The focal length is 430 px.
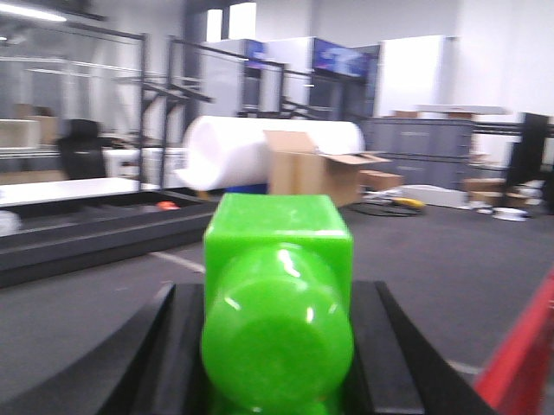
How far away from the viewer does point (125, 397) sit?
0.080 m

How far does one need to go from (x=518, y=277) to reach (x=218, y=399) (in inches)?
46.94

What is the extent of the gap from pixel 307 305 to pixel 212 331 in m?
0.020

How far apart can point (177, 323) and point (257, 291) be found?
0.030m

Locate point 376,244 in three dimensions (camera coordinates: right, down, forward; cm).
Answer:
(33.5, 16.8, 131.0)

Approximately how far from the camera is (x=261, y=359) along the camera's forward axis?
0.278 ft

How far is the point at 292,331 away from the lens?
0.083 meters

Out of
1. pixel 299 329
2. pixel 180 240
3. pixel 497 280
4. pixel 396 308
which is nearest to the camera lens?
pixel 299 329

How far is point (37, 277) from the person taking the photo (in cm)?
104.3

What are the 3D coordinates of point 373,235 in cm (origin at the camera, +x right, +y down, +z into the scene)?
(35.1, 15.4, 141.5)

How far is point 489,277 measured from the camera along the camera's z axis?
42.01 inches

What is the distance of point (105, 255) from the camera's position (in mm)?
1173

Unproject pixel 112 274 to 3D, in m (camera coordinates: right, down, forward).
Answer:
(-0.372, 0.208, 1.056)

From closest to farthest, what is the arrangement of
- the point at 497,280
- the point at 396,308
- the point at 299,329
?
1. the point at 299,329
2. the point at 396,308
3. the point at 497,280

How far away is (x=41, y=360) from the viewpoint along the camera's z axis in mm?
684

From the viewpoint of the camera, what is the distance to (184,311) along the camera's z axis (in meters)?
0.110

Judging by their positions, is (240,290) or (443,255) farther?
(443,255)

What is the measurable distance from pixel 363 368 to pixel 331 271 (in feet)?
0.069

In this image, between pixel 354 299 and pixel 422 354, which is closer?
pixel 422 354

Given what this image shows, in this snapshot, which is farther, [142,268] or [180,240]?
[180,240]

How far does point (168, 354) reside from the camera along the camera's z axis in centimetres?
9.5

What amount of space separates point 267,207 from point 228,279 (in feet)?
0.092
